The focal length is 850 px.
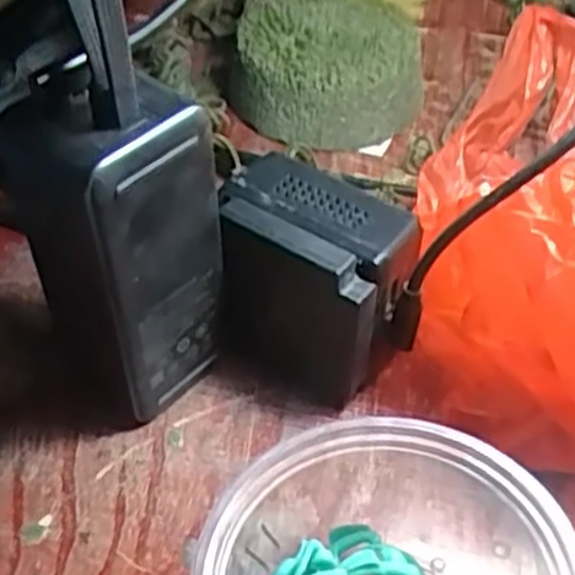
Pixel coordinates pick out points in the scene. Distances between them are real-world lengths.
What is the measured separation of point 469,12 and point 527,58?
17.9 cm

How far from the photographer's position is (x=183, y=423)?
356mm

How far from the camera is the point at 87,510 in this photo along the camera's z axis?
1.077ft

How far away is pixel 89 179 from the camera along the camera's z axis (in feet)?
0.863

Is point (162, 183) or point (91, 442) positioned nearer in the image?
point (162, 183)

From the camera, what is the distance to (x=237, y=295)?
1.136 ft

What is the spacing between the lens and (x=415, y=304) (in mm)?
326

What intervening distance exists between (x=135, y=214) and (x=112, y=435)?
11.2 centimetres

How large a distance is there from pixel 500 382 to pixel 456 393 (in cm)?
2.7

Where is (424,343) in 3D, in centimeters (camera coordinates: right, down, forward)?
(6.0, 2.5, 37.3)

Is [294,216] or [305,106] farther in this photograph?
[305,106]

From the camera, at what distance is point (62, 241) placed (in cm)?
30.0

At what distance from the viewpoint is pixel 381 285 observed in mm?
324

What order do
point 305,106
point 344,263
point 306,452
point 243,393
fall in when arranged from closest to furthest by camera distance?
point 306,452, point 344,263, point 243,393, point 305,106

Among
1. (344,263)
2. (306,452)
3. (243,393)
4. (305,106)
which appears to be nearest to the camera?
(306,452)

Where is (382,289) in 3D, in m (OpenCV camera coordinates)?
(0.036, 0.001, 0.326)

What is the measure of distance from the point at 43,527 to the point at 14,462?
0.034 metres

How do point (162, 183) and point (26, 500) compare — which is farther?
point (26, 500)

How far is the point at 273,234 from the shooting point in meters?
0.325

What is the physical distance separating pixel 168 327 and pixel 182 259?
0.029m

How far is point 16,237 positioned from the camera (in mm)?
430

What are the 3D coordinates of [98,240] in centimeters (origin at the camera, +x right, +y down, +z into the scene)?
(-6.0, -1.5, 27.9)

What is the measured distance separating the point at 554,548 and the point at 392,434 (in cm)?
6.3
